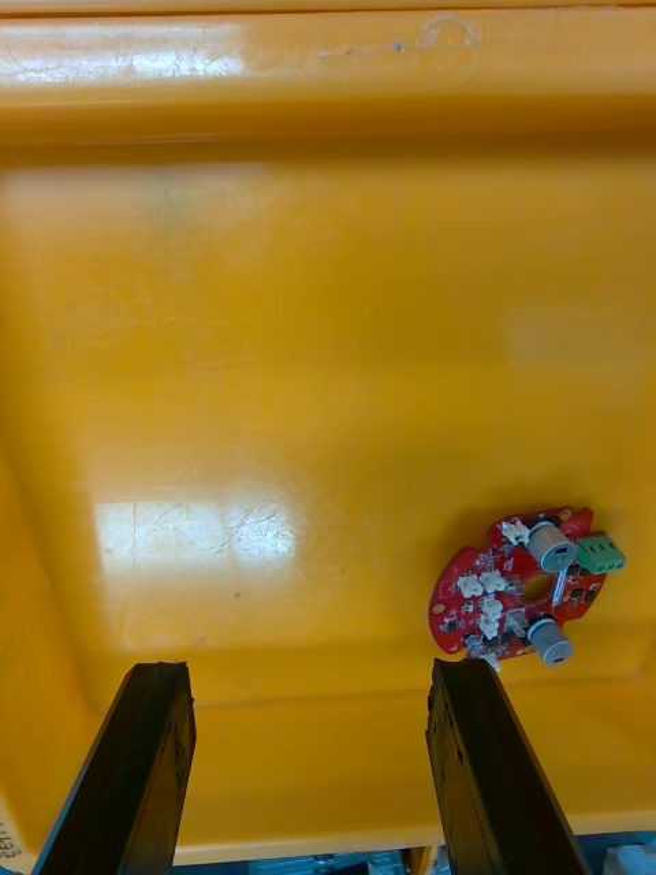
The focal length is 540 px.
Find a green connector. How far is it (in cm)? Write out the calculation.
Position in the image: (599, 554)
Edge pixels: (601, 533), (601, 573)
Size in the image = 573 - 533 = 40 px
Real size ≈ 1.7 cm
Distance = focal length · real size / size in the image = 540 · 1.7 / 40 = 22.9 cm
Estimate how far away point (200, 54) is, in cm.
10.7
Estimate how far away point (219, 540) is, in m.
0.232
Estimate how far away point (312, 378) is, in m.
0.201
